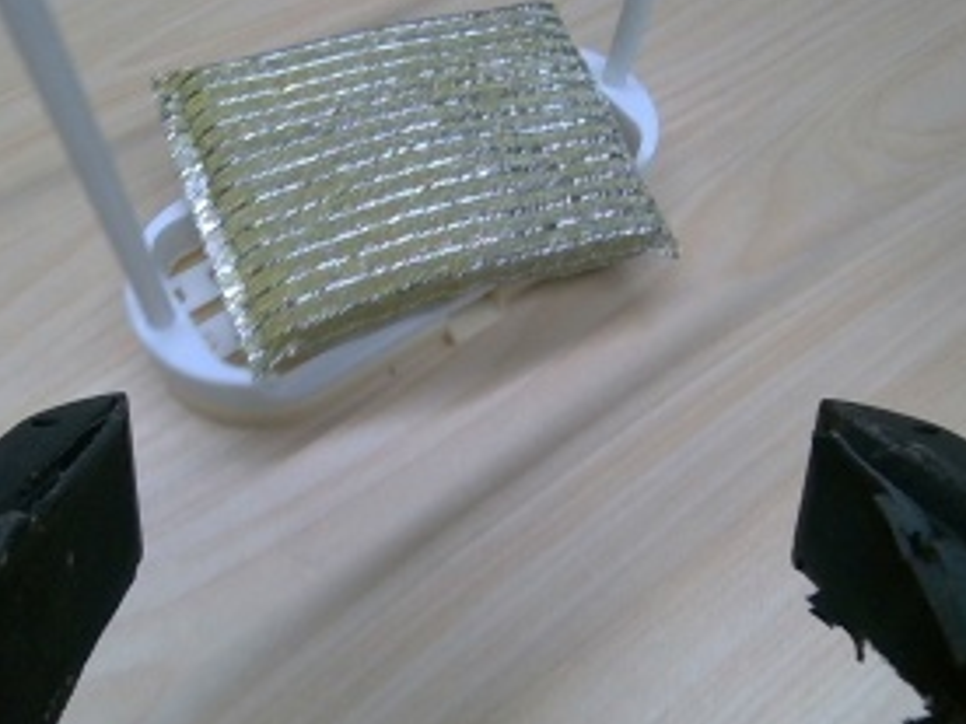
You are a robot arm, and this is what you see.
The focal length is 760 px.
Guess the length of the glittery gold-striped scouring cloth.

4.7 in

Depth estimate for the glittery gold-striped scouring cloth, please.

7.9 in

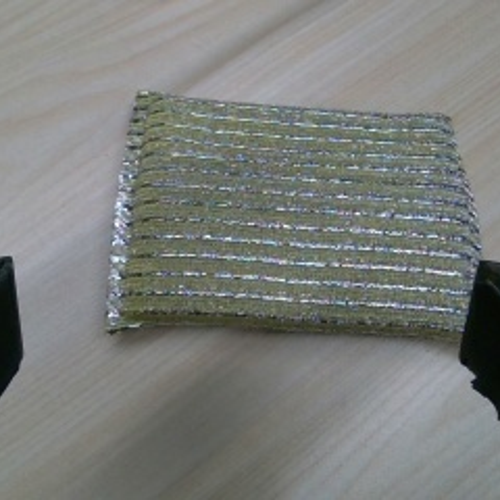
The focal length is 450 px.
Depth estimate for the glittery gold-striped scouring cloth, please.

6.1 in

